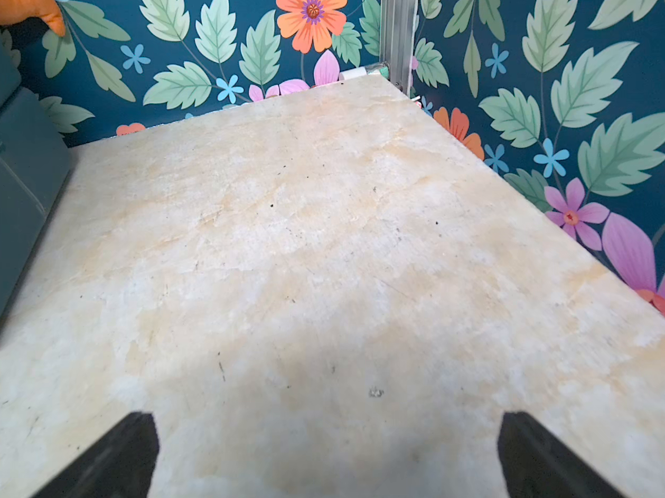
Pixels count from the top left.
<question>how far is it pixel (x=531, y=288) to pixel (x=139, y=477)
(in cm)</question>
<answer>23.2 cm</answer>
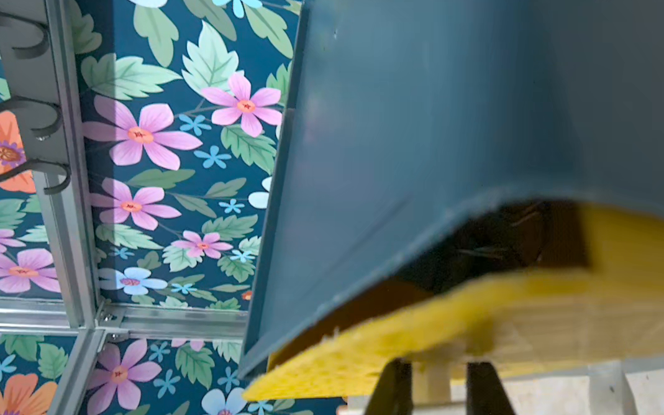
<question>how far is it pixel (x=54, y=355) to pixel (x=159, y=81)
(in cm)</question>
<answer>52.8 cm</answer>
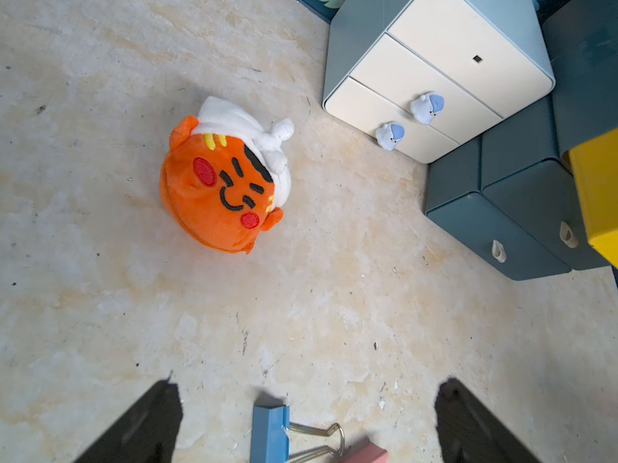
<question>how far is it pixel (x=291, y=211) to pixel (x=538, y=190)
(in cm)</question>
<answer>24.3 cm</answer>
